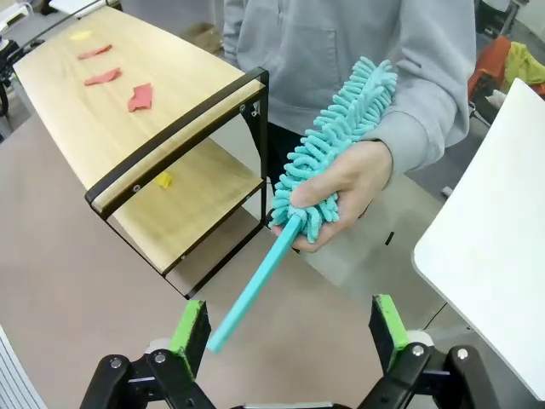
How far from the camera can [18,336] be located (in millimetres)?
463

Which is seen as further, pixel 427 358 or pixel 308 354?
pixel 308 354

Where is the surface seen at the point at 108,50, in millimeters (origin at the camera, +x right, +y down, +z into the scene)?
(-216, -213, 329)

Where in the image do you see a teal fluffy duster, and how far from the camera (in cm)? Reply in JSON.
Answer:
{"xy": [341, 119], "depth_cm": 30.4}

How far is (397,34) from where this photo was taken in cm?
42.7

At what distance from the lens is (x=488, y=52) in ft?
4.821

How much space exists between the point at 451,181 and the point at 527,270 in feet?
4.193

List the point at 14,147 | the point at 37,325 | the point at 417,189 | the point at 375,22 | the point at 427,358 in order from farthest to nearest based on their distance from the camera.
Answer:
the point at 417,189 → the point at 14,147 → the point at 37,325 → the point at 375,22 → the point at 427,358

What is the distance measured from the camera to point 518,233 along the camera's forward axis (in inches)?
24.62

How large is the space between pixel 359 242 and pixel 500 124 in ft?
2.966

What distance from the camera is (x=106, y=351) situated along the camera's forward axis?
476 millimetres

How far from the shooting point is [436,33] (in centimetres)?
34.6

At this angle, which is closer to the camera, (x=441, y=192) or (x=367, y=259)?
(x=367, y=259)

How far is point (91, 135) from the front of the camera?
0.261m

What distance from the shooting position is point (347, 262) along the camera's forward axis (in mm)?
1469

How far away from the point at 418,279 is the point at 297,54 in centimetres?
131.7

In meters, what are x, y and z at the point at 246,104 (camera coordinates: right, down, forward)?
(-0.025, -0.107, 0.294)

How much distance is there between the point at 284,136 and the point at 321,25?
340mm
